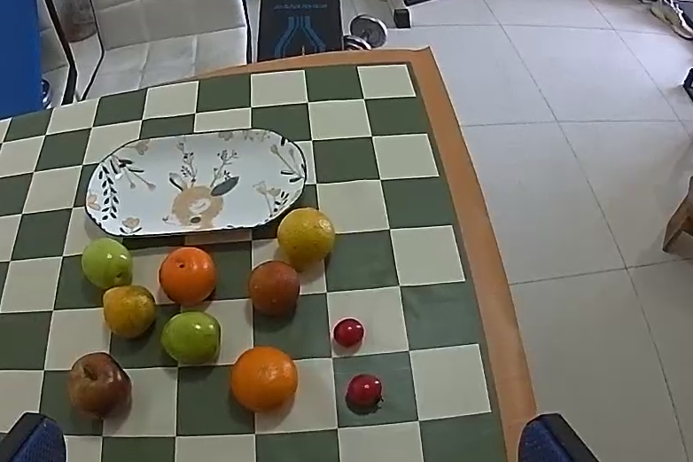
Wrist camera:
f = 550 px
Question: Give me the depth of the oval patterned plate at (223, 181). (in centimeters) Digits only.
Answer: 67.0

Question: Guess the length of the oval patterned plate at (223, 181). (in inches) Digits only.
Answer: 11.0

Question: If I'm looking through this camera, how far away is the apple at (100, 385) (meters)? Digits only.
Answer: 0.492

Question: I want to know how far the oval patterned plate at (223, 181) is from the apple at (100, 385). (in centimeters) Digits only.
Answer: 29.8

